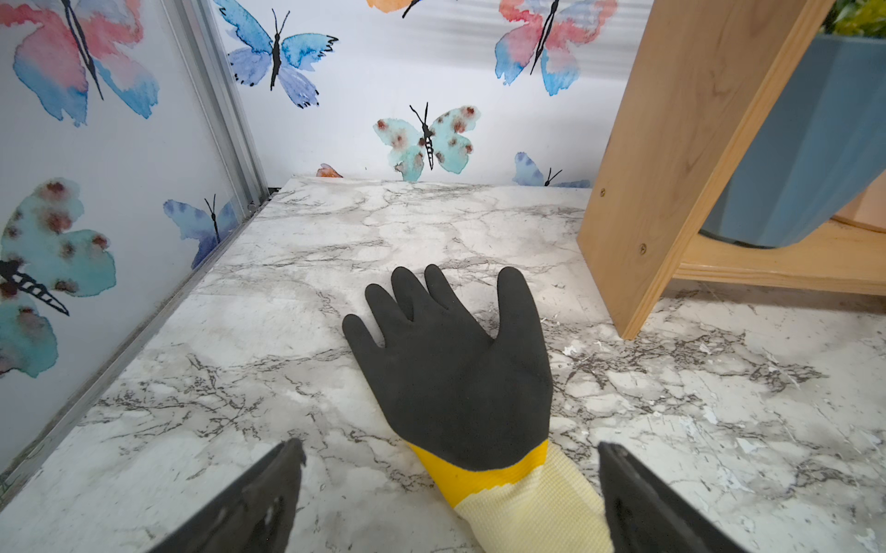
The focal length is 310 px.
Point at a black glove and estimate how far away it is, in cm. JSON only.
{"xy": [463, 388], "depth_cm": 20.5}
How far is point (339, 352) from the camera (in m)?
0.243
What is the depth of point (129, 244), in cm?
30.9
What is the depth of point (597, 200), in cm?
32.8
